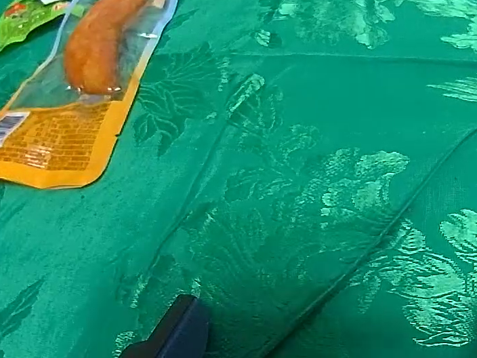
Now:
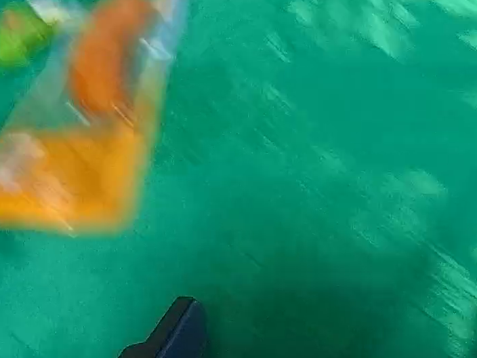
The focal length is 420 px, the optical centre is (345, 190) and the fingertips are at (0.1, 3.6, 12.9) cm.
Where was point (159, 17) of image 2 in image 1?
[156, 10]
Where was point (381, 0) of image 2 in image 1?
[367, 2]
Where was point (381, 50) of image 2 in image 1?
[362, 45]
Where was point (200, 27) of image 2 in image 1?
[194, 20]
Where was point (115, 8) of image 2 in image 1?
[116, 1]
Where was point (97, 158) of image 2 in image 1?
[86, 131]
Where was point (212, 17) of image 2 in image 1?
[205, 12]
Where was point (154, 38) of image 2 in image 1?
[149, 28]
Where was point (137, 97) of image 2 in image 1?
[129, 80]
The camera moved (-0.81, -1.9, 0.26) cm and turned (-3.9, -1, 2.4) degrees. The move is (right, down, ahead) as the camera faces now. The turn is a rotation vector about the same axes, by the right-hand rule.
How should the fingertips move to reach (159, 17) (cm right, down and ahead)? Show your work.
In image 1: (156, 10)
Lens distortion: too large to triangulate
Depth ≈ 21.4 cm
Right of the camera ≈ -11.0 cm
Down from the camera ≈ -10.2 cm
From the fingertips = (right, down, depth) - fingertips = (-11.0, -10.2, 21.4) - (0.1, 3.6, 12.9) = (-11.1, -13.8, 8.5) cm
Would closing now pinch that exact spot? no
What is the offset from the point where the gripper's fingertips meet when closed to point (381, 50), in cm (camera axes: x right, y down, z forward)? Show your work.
In image 1: (362, 45)
Lens distortion: small
Without the rotation = (362, 45) rotated by (3.9, 1, -2.4) degrees = (363, 11)
Disparity in y = 11 - 50 = -39 px
Pixels from centre = 11 - 190 = -179 px
Depth = (focal length * move down - pixels from centre * move ahead) / disparity = (420 * (-1.9) - (-179) * 0.26) / (-39) = (-798 - (-46.54)) / (-39) = -751.46 / (-39) = 19.3 cm
Right of the camera ≈ 1.7 cm
Down from the camera ≈ -6.7 cm
From the fingertips = (right, down, depth) - fingertips = (1.7, -6.7, 19.3) - (0.1, 3.6, 12.9) = (1.6, -10.3, 6.4) cm
Would closing now pinch that exact spot? no
